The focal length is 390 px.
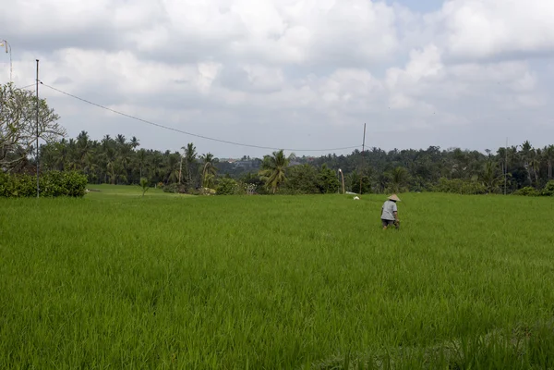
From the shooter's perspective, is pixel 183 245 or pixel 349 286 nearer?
pixel 349 286

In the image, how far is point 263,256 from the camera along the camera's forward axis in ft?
20.7

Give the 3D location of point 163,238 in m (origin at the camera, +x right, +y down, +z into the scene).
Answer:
(-2.18, 1.02, 7.61)

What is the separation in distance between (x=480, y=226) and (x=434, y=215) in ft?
8.34

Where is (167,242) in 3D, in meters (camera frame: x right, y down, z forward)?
(-1.98, 1.04, 7.12)

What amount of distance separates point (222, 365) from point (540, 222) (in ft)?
44.0

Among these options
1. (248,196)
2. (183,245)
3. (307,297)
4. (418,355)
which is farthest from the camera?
(248,196)

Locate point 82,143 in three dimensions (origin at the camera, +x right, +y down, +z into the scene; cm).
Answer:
(-2857, -604, 5791)

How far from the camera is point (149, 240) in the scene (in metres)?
7.35

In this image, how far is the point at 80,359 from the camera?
8.51 ft

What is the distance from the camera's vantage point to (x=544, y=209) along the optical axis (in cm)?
1702

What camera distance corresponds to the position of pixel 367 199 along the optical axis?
905 inches

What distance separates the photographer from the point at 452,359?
2.48 meters

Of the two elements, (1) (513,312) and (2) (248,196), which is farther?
(2) (248,196)

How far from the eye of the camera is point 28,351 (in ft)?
8.83

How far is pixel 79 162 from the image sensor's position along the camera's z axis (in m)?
57.5

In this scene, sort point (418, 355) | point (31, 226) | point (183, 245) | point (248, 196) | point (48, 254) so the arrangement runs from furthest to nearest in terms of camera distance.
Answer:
point (248, 196), point (31, 226), point (183, 245), point (48, 254), point (418, 355)

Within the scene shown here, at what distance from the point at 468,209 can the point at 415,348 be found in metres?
15.8

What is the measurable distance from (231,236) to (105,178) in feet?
202

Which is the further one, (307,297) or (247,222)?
(247,222)

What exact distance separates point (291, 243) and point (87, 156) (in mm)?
57534

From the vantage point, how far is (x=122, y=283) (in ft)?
14.3

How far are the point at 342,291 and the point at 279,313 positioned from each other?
97cm
